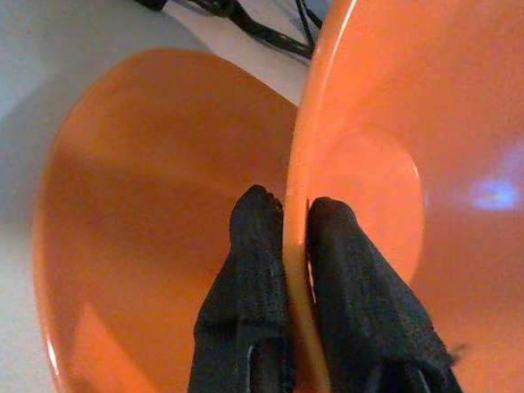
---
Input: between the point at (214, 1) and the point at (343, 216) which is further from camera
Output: the point at (214, 1)
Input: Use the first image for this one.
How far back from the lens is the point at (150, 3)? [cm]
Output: roughly 22.6 centimeters
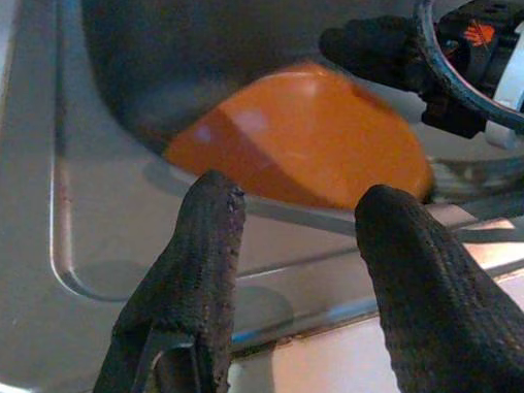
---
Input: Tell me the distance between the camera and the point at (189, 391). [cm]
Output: roughly 6.0 centimeters
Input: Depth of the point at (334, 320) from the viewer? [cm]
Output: roughly 11.2 centimeters
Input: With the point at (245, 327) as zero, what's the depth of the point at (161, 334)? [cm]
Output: roughly -4.6 centimeters
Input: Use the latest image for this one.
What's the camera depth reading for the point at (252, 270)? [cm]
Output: roughly 11.8 centimeters
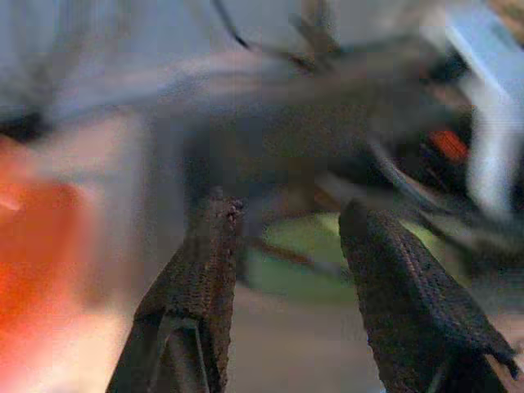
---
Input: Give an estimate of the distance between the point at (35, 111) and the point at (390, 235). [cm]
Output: roughly 48.4 centimeters
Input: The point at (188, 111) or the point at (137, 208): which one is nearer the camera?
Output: the point at (137, 208)
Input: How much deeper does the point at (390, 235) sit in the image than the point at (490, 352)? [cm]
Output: roughly 2.1 centimeters
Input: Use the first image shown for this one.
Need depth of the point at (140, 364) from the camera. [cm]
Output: roughly 10.0 centimeters
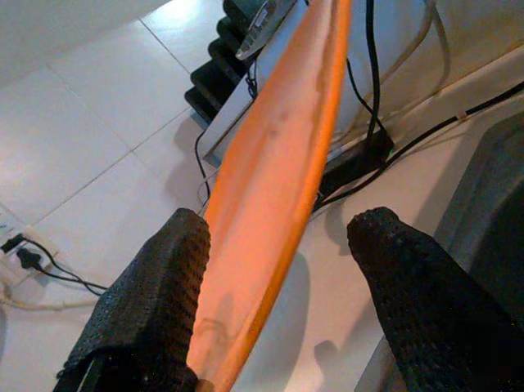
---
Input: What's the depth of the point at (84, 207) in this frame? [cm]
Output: roughly 72.2 centimeters
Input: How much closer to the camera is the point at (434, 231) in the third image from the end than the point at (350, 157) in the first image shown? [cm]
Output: 5.9 centimeters
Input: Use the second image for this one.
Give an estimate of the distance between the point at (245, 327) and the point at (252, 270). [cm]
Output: roughly 1.7 centimeters
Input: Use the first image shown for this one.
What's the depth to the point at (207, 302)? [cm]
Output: roughly 6.5 centimeters
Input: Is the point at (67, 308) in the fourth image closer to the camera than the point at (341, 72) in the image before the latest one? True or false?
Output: false
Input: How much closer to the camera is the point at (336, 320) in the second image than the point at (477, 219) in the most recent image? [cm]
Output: 11.9 centimeters
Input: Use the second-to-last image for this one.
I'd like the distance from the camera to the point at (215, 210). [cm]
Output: roughly 8.8 centimeters
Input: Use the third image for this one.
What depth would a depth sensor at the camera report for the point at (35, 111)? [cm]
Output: roughly 41.6 centimeters
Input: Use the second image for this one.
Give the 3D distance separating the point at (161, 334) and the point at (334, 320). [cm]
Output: roughly 6.3 centimeters
